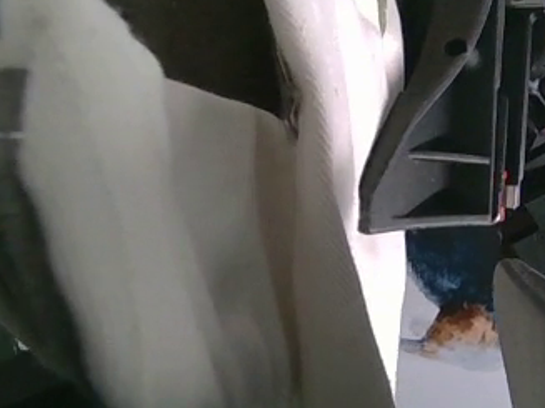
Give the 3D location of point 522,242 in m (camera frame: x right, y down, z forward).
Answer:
(0.124, 0.019, 0.311)

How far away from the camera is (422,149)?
21.3 cm

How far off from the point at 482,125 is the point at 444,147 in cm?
1.8

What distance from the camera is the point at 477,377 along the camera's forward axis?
2.446 ft

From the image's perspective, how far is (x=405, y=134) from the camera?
7.68 inches

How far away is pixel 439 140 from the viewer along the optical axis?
0.225m

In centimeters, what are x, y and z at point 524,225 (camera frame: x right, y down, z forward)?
(12.4, 1.1, 31.1)

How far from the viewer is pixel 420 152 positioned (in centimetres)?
20.8

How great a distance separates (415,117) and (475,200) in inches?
2.00

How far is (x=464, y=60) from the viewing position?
21.5cm

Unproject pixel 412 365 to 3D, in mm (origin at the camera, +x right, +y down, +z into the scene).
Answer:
(167, 193, 768)

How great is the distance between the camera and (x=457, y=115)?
9.12 inches

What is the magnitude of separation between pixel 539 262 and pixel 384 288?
14.6 cm

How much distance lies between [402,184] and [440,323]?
0.583 m

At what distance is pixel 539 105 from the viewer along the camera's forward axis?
0.316m

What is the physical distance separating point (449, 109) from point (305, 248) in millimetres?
152

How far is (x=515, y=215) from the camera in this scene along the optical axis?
0.312 m

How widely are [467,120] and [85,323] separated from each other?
0.610ft
